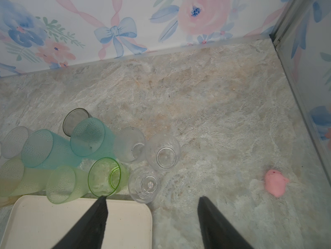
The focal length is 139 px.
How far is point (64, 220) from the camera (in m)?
0.35
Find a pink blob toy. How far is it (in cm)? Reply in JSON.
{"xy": [275, 182], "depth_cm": 27.1}
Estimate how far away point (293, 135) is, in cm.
31.5
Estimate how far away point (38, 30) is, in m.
0.46
